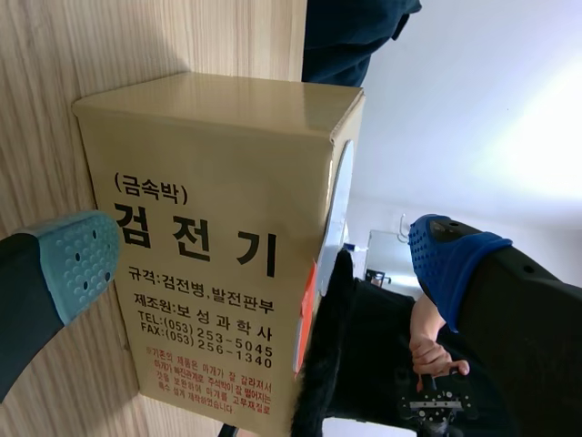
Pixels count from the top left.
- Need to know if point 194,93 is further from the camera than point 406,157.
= Nope
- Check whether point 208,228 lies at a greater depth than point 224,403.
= Nope
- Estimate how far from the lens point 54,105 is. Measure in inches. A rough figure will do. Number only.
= 5
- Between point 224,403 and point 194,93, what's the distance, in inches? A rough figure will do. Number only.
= 6
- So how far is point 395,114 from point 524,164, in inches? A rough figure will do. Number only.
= 27
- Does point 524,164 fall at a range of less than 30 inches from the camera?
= Nope
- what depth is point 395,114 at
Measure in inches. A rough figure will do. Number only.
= 64
